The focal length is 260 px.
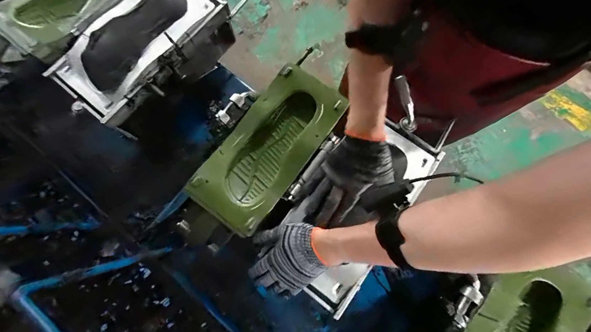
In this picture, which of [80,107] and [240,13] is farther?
[240,13]

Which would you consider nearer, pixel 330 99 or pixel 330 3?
pixel 330 99

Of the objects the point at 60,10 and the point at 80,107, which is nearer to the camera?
the point at 80,107

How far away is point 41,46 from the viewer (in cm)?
56.5

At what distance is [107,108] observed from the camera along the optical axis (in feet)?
1.885

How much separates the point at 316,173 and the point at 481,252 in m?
0.293

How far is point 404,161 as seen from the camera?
52.3 centimetres

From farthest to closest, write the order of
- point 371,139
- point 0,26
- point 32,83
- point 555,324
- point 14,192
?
point 14,192 → point 32,83 → point 0,26 → point 555,324 → point 371,139

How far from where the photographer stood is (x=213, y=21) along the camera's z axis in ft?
2.027

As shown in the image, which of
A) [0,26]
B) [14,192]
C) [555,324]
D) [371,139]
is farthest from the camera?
[14,192]

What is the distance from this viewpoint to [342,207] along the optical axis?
47.3 centimetres

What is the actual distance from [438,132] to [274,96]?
447 mm

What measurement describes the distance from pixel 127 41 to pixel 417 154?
68.3 cm

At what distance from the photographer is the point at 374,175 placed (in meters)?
0.455

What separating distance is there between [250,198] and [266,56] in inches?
50.61

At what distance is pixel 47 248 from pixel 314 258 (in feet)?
5.524

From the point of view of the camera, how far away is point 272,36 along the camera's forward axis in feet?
5.211

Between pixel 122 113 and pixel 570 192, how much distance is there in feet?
2.386

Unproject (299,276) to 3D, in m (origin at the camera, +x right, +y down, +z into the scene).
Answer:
(0.007, 0.202, 0.477)

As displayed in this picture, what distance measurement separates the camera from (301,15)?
63.66 inches

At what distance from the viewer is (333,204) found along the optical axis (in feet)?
1.572

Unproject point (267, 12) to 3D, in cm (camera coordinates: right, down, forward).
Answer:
(-17.1, -93.0, 158.2)

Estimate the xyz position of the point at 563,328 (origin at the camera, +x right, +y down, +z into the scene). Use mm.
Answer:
(513, 311, 499)
